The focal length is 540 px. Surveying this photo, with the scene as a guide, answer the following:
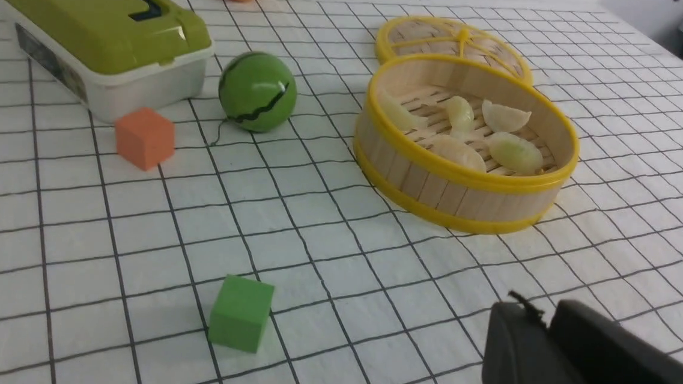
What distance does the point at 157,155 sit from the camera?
1.604 feet

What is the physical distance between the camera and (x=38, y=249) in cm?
39.6

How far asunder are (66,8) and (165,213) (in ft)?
0.65

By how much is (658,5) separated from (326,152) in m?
1.02

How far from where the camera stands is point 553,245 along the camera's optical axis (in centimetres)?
54.5

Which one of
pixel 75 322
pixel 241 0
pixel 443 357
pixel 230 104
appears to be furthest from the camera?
pixel 241 0

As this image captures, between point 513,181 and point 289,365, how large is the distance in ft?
0.81

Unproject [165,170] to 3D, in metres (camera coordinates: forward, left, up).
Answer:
(0.491, 0.160, 0.019)

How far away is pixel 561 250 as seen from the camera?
1.781 ft

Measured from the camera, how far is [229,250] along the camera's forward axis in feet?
1.44

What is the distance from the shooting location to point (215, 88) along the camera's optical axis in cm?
61.3

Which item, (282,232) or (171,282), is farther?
(282,232)

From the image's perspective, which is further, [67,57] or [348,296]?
[67,57]

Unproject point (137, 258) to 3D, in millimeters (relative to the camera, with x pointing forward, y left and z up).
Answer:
(411, 155, -51)

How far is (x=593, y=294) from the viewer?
1.659 feet

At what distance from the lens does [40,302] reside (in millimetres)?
364

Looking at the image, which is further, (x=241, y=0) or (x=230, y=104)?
(x=241, y=0)

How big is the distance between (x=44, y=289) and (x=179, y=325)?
3.77 inches

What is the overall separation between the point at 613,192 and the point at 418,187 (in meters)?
0.29

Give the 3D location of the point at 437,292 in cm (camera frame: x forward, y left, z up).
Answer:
(45.9, -8.1, -8.5)

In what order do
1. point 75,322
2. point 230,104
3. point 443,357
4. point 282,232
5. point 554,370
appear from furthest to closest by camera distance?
point 230,104 > point 282,232 > point 443,357 > point 75,322 > point 554,370

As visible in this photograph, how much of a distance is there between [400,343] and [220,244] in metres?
0.16

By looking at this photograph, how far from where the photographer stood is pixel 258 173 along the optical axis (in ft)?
1.71
